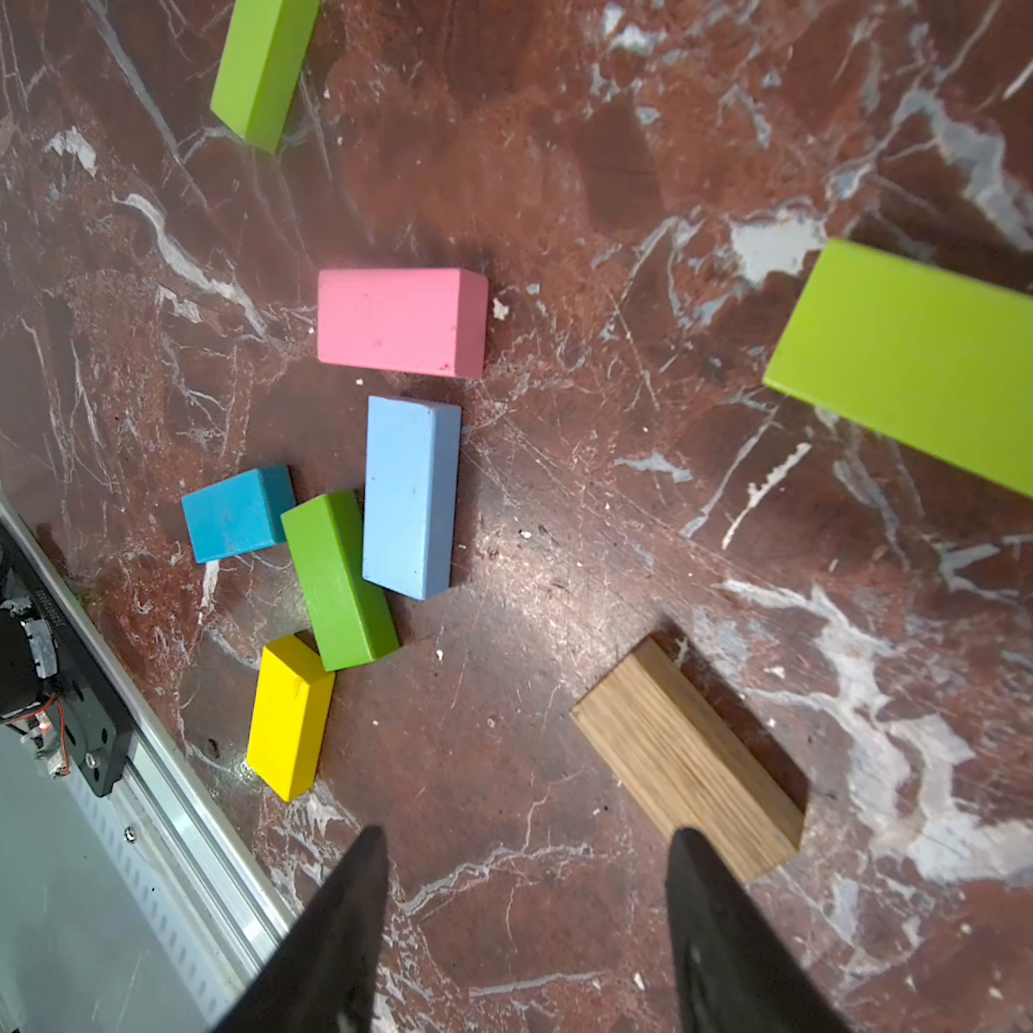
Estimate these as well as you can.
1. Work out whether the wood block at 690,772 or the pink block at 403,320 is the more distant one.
The pink block.
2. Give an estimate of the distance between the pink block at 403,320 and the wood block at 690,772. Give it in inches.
Approx. 6in.
